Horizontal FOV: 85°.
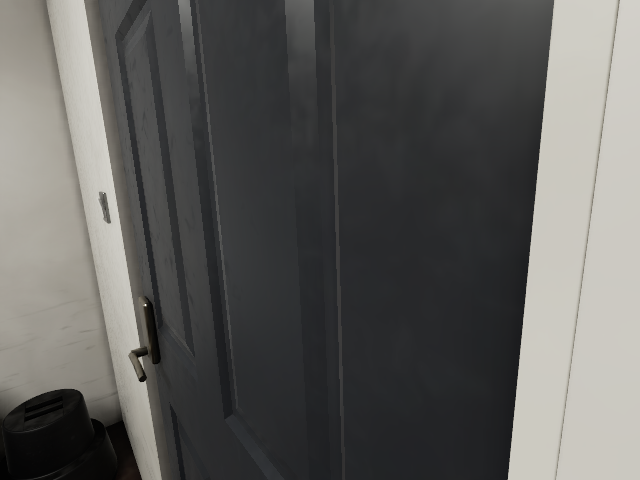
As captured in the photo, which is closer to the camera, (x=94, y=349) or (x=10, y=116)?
(x=10, y=116)

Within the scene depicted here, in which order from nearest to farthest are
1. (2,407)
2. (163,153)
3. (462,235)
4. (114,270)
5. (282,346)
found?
(462,235) < (282,346) < (163,153) < (114,270) < (2,407)

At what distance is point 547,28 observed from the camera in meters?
0.13

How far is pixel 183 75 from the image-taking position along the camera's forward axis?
1.384 ft

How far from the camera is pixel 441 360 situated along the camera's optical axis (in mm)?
187

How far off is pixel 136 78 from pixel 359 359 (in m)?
0.62

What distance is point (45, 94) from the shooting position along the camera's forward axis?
1.52 m

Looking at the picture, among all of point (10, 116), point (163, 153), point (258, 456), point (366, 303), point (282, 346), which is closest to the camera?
point (366, 303)

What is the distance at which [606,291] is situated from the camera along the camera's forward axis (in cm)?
10.4

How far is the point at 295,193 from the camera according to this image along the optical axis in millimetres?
276

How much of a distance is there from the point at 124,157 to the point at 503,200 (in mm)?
856

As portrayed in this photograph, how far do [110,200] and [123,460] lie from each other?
1421 millimetres

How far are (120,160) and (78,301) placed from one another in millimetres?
1239

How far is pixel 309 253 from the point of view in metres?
0.28

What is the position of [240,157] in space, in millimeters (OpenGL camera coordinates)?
(-78, 80, -341)

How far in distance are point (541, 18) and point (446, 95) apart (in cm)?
4.3

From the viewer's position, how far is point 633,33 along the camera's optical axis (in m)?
0.09

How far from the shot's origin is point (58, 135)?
1572mm

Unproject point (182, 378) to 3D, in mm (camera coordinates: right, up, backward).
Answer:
(-273, -275, -695)

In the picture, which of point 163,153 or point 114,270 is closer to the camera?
point 163,153

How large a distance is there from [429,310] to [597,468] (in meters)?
0.09

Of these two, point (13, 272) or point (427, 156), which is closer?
point (427, 156)

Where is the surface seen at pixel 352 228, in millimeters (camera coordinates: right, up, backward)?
(21, 7, -227)
